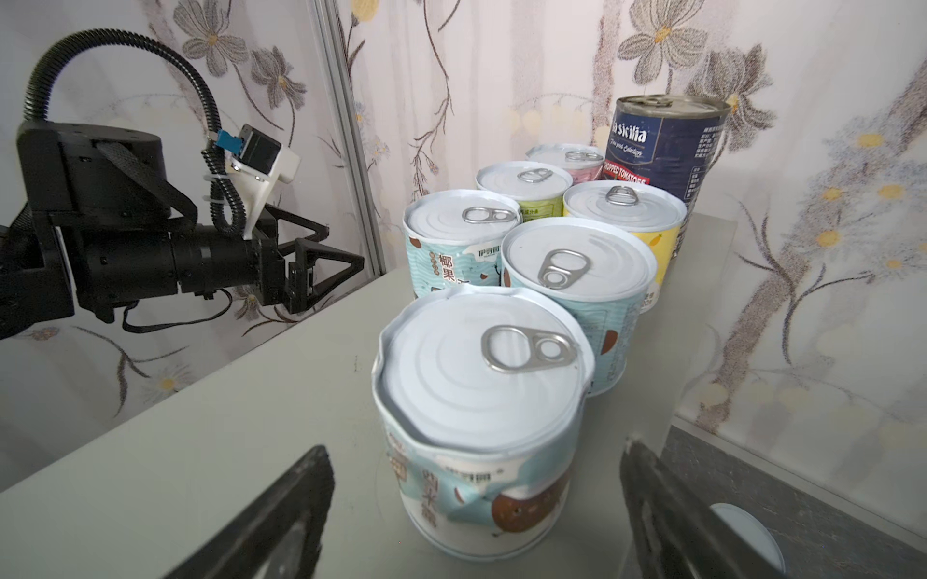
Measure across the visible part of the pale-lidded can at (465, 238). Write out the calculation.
Actual size ≈ 5.9 cm
Edges: (406, 247), (506, 232)
Size in pixels = √((506 - 406)² + (247 - 232)²) = 101 px
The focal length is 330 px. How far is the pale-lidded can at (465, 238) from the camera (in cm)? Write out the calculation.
Depth = focal length × actual size / size in pixels = 330 × 5.9 / 101 = 19.3 cm
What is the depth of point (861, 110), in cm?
32.3
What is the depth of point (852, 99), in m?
0.32
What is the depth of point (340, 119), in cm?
72.8
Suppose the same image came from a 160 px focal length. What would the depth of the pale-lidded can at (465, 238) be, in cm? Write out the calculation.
Depth = focal length × actual size / size in pixels = 160 × 5.9 / 101 = 9.3 cm
